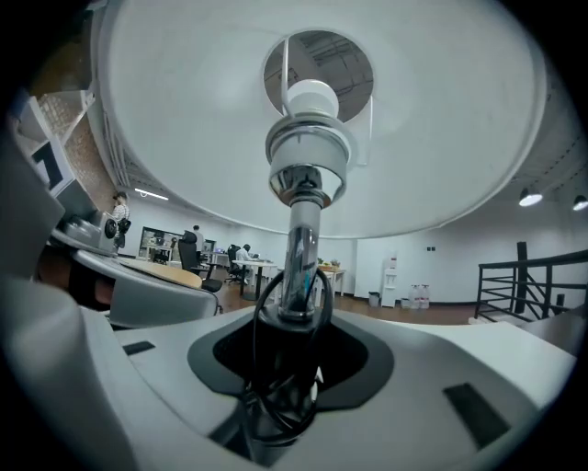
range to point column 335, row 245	372.6 cm
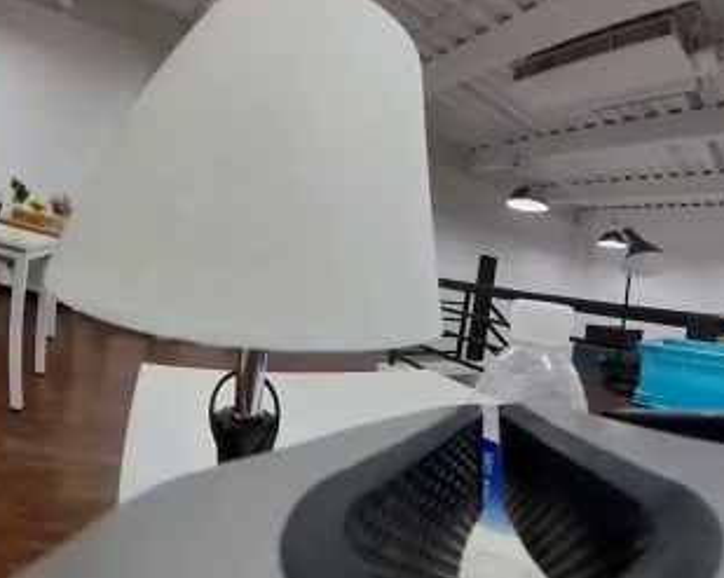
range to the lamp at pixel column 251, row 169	13.0 cm
